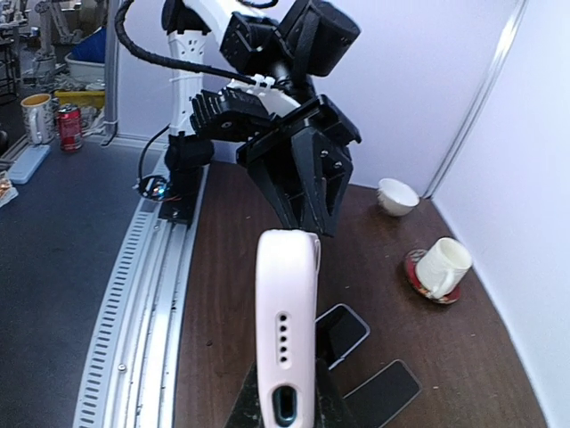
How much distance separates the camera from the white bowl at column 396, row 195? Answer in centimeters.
roughly 78.3 centimeters
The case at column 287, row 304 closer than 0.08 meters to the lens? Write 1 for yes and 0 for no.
1
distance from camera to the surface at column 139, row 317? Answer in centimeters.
roughly 38.9 centimeters
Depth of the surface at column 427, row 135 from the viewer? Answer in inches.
roughly 33.4 inches
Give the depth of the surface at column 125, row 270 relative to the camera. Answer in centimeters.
roughly 44.0 centimeters
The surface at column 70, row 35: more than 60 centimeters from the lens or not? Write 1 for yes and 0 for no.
1
